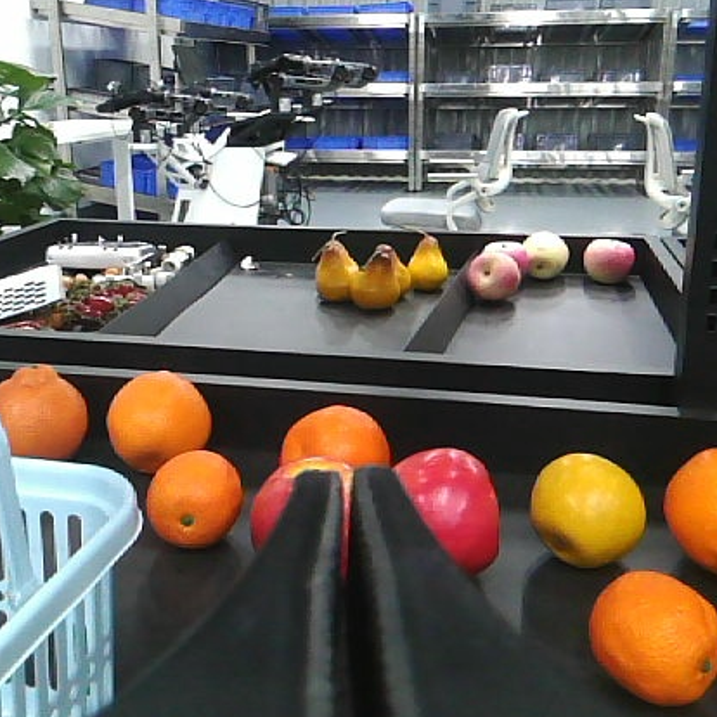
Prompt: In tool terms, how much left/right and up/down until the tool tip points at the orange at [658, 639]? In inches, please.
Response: right: 7.0 inches, down: 10.6 inches

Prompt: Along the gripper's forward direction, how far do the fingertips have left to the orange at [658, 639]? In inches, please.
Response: 11.1 inches

